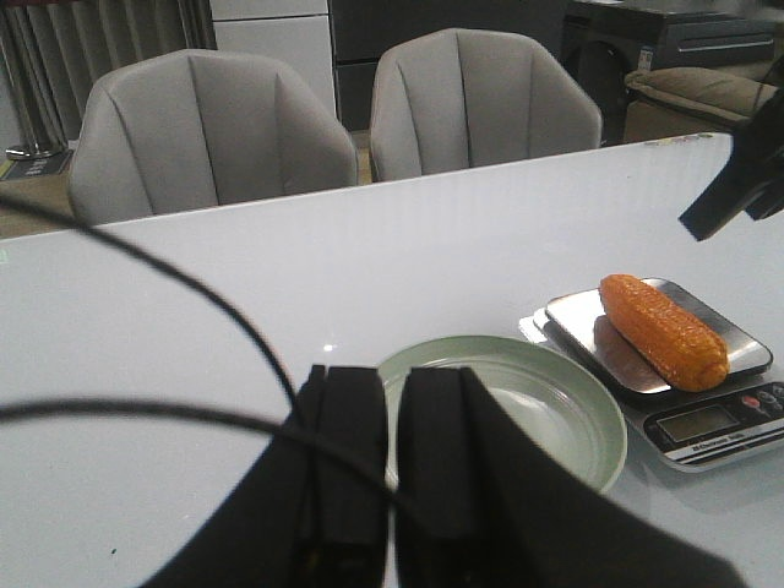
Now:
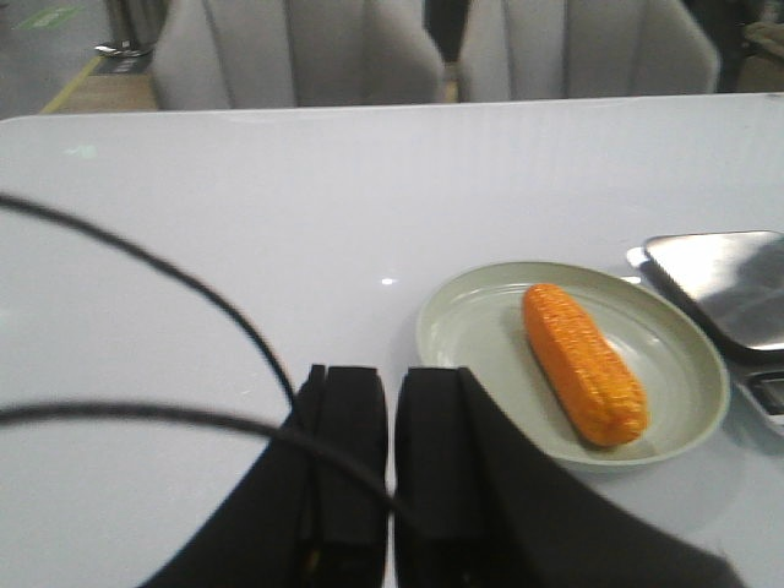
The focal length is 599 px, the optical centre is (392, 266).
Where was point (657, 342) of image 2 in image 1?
[564, 397]
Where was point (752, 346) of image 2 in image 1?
[644, 390]
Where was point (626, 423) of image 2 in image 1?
hidden
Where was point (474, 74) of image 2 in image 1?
[385, 153]
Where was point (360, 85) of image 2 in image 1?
[279, 172]
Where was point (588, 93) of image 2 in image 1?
[491, 157]
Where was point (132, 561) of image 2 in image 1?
out of view
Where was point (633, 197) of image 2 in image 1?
[536, 258]
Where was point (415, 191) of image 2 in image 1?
[339, 276]
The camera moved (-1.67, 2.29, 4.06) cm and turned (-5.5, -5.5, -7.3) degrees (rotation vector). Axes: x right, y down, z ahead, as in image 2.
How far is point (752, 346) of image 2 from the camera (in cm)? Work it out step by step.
Match in image 1: (644, 390)
Lens distortion: small
Without the rotation = (644, 390) rotated by (5.5, 5.5, 7.3) degrees = (694, 371)
Parallax in x = 694 - 752 = -58 px
Pixels from centre = 694 - 392 = 302 px
Depth = (focal length × move right - pixels from centre × move ahead) / parallax = (599 × (-1.67) - 302 × 4.06) / (-58) = (-1000.33 - 1226.12) / (-58) = -2226.45 / (-58) = 38.4 cm
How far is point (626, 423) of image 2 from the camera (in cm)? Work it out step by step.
Match in image 1: hidden, so can't triangulate
Estimated depth ≈ 33.9 cm
